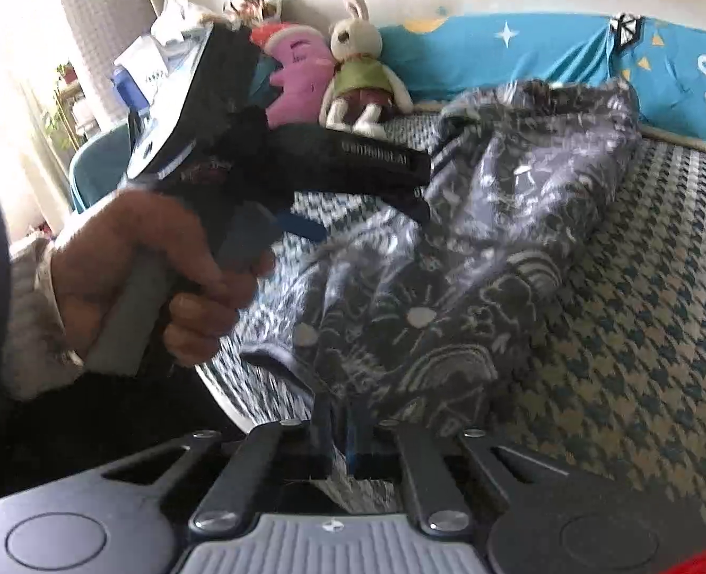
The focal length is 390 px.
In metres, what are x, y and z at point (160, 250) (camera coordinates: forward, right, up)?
(0.160, -0.084, 0.017)

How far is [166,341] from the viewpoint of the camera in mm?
161

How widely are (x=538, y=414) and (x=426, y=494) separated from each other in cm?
15.0

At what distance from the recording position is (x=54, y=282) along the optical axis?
0.143 meters

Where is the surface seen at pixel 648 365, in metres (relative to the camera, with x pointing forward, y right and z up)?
(0.180, 0.174, -0.042)

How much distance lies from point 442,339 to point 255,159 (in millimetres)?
125

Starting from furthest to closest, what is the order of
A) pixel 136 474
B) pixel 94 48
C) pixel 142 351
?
pixel 94 48
pixel 142 351
pixel 136 474

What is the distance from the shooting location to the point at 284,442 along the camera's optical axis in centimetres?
8.8

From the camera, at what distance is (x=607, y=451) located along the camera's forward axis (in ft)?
0.505

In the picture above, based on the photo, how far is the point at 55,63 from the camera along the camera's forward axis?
124.5 centimetres

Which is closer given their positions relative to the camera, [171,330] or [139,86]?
[171,330]

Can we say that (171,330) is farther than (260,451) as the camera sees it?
Yes

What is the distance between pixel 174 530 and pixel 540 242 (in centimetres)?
23.4

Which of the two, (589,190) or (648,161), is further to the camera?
(648,161)

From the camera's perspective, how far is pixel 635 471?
5.50 inches

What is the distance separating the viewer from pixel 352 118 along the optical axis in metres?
0.622

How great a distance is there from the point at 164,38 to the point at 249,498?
1.007 metres

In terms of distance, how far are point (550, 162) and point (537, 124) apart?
0.360ft

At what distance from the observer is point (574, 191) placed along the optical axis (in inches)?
9.97

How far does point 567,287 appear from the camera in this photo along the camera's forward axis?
0.246 metres

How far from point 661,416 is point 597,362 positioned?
5.2 cm

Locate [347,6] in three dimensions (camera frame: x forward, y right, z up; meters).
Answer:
(0.651, -0.003, 0.568)

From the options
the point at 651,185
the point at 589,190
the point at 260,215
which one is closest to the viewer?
the point at 260,215
